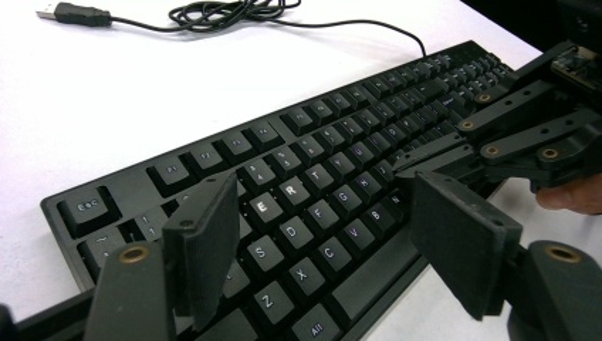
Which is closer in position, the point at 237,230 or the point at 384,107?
the point at 237,230

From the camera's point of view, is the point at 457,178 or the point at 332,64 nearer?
the point at 457,178

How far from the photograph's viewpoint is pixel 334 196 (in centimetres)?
17.0

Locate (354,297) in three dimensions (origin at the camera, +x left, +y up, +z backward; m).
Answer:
(-0.025, -0.059, -0.142)

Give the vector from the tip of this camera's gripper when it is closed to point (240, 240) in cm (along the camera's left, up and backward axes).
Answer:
(3.8, -2.5, -2.9)

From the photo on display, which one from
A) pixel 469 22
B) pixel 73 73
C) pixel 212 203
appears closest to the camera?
pixel 212 203

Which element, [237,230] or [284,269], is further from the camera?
[284,269]

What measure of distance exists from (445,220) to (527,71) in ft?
0.489

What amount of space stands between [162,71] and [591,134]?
251 mm

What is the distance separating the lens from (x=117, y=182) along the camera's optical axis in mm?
143

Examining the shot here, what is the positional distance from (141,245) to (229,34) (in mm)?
246

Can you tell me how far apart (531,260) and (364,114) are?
0.551 feet

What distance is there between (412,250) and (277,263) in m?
0.076

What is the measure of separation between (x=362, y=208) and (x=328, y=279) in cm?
4.7

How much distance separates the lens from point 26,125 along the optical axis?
16.9 cm

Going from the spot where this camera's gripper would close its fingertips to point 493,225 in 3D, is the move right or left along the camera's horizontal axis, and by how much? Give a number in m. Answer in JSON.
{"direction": "right", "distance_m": 0.033}

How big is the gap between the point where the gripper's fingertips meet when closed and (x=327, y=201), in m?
0.058

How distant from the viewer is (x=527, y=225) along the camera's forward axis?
9.01 inches

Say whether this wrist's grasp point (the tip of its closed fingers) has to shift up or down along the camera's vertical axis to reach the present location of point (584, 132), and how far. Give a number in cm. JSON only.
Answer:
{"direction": "up", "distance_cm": 2.4}

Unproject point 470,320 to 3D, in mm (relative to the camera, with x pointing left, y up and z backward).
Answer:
(-95, -83, -171)

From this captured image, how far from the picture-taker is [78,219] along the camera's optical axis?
0.414ft

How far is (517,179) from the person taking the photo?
10.12 inches

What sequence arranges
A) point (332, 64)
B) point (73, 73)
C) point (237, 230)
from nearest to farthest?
point (237, 230), point (73, 73), point (332, 64)

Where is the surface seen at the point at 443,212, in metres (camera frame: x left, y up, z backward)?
(-0.039, -0.011, -0.084)

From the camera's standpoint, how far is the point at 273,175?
6.53 inches

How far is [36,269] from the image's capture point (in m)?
0.130

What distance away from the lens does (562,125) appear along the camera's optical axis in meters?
0.144
